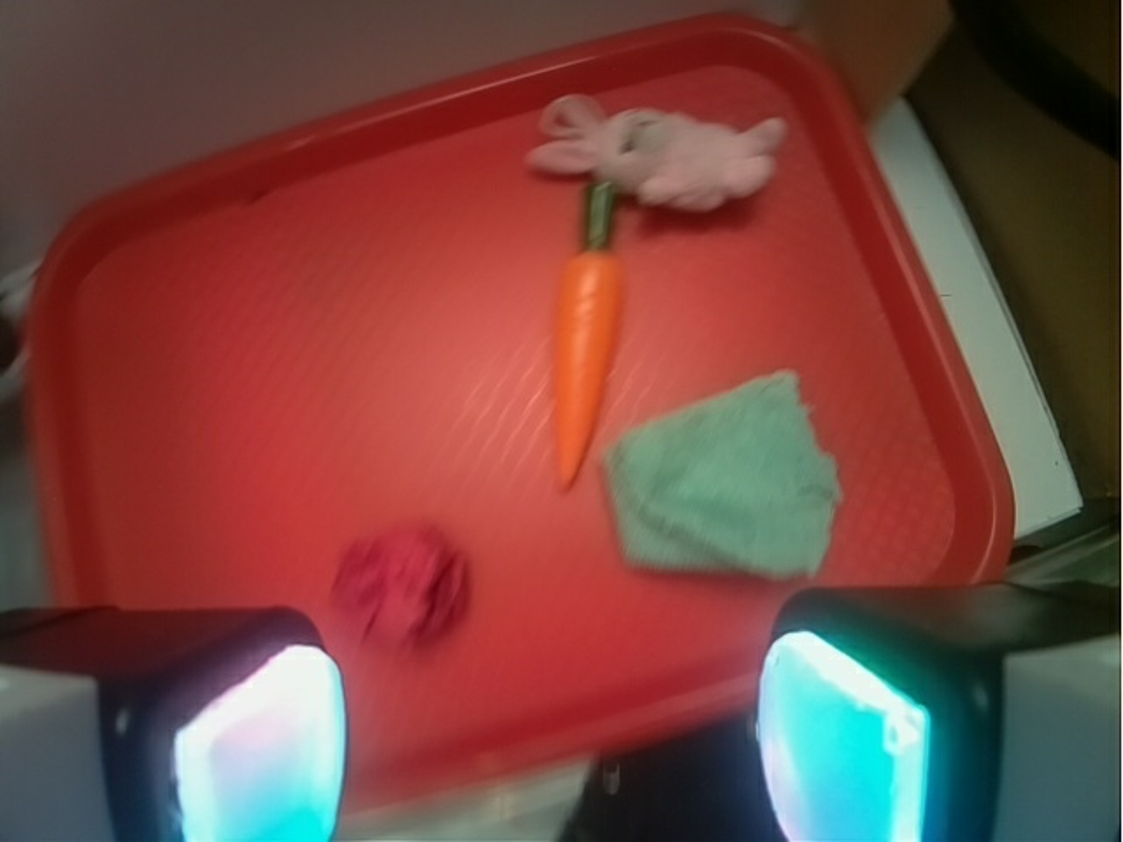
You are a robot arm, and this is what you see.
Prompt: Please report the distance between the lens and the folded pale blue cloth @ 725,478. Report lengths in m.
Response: 0.234 m, roughly.

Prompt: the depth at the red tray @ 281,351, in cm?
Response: Approximately 26.8 cm.

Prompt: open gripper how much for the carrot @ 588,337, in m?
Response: My estimate is 0.028 m.

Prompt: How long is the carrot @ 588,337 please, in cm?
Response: around 13.4 cm

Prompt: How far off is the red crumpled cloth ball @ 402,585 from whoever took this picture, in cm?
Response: The camera is 21.7 cm from the red crumpled cloth ball @ 402,585.

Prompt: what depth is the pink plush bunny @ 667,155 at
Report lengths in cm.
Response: Depth: 24.4 cm.

